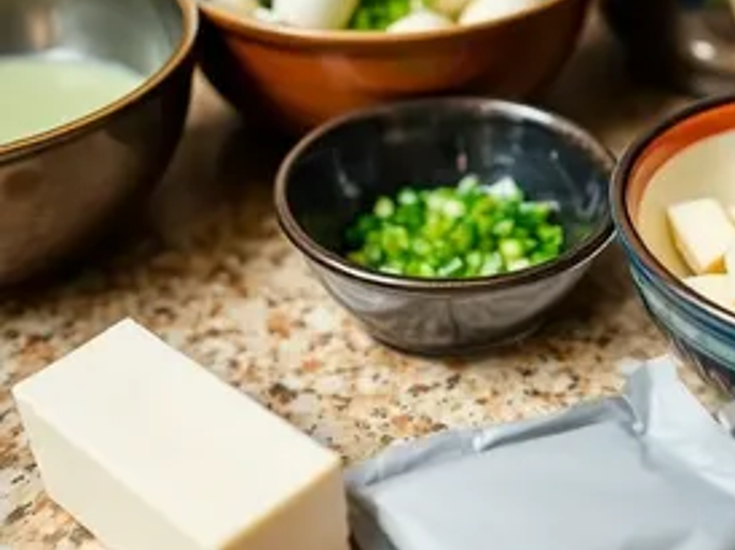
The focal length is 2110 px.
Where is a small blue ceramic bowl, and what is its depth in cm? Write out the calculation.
Pixel: (441, 162)
Edge pixels: (277, 210), (610, 218)
Span in the image = √((610 − 277)² + (218 − 210)²) = 333 px
Physical span ≈ 11.5 cm
Depth = focal length × physical span / span in the image = 2110 × 11.5 / 333 = 72.9 cm
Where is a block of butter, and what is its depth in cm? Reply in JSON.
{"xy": [189, 481], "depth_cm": 58.7}
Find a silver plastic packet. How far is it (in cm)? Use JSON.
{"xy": [572, 548], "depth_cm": 58.3}
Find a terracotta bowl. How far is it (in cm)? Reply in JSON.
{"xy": [419, 57], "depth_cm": 74.7}
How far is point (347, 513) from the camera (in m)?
0.608
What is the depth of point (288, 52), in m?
0.749
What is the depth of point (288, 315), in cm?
71.2
